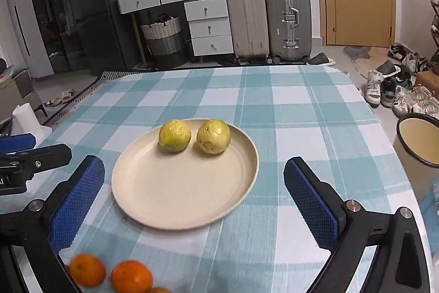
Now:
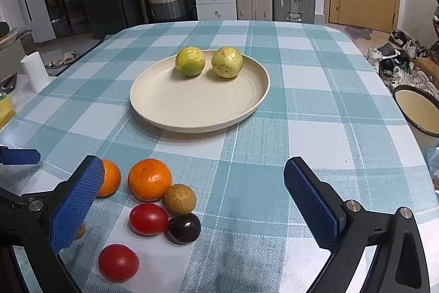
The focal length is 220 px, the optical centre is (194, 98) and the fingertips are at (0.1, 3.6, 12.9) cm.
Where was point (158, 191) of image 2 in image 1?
[139, 292]
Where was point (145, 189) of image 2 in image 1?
[127, 289]
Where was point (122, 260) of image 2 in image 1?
out of view
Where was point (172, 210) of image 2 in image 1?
out of view
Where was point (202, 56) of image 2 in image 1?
[187, 130]
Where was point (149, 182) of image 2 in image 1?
[130, 284]
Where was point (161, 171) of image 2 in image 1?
[141, 274]
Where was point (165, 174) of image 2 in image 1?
[146, 276]
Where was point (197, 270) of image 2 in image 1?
out of view
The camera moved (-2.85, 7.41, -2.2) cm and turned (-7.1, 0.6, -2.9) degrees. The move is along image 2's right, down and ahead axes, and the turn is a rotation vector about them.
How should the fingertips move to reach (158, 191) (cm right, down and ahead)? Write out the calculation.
Same point in image 1: (139, 292)
Lens distortion: too large to triangulate
Estimated depth ≈ 17.5 cm
Right of the camera ≈ -3.1 cm
Down from the camera ≈ 8.0 cm
From the fingertips = (right, down, depth) − fingertips = (-3.1, 8.0, 17.5) − (0.1, 3.6, 12.9) = (-3.2, 4.4, 4.6) cm
Would the fingertips close on that exact spot? no
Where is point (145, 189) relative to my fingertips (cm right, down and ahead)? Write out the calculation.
Same point in image 1: (127, 289)
Lens distortion: too large to triangulate
Estimated depth ≈ 17.3 cm
Right of the camera ≈ -4.2 cm
Down from the camera ≈ 7.7 cm
From the fingertips = (right, down, depth) − fingertips = (-4.2, 7.7, 17.3) − (0.1, 3.6, 12.9) = (-4.3, 4.1, 4.4) cm
Would the fingertips close on that exact spot? no
